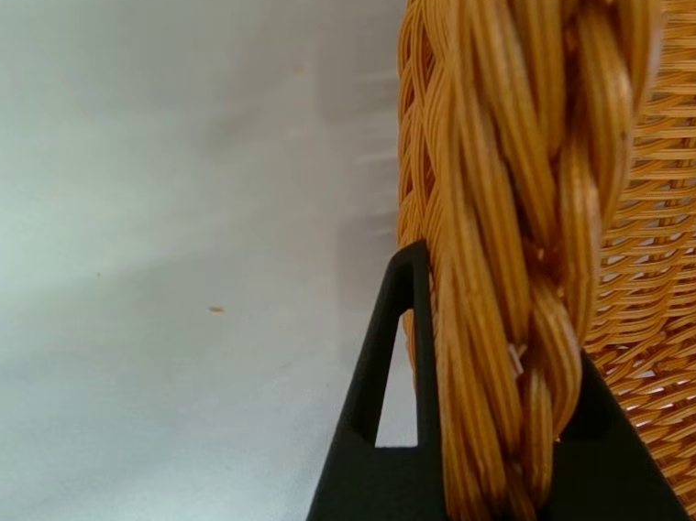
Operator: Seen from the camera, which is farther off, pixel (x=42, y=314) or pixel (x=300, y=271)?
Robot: pixel (x=300, y=271)
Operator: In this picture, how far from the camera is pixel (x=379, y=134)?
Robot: about 15.3 cm
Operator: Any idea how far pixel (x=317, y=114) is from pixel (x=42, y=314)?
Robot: about 7.7 cm
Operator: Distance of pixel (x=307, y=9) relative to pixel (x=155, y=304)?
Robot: about 7.7 cm
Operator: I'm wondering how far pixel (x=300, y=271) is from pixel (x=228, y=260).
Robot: about 1.9 cm
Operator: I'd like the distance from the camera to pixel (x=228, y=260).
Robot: about 15.1 cm
